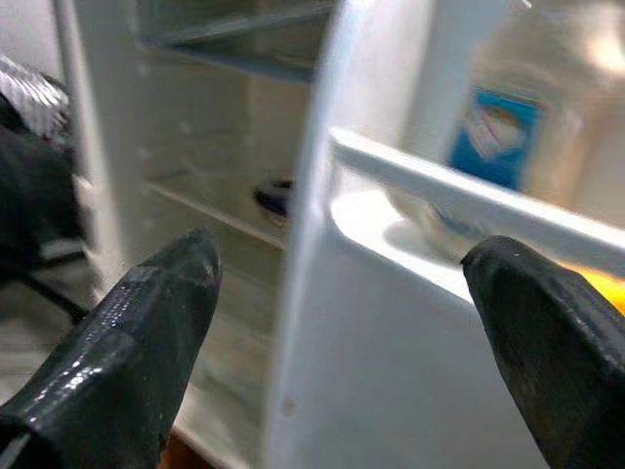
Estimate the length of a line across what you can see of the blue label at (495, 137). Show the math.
Actual size ≈ 3.1 cm
Edges: (462, 127), (530, 148)
Size in the image = √((530 − 462)² + (148 − 127)²) = 71 px
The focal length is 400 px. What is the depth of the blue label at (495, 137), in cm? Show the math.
Distance = focal length × actual size / size in the image = 400 × 3.1 / 71 = 17.5 cm
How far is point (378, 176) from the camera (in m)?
0.189
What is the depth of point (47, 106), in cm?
105.9
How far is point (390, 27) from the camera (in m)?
0.183
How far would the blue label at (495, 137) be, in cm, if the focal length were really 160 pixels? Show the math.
Distance = focal length × actual size / size in the image = 160 × 3.1 / 71 = 7.0 cm
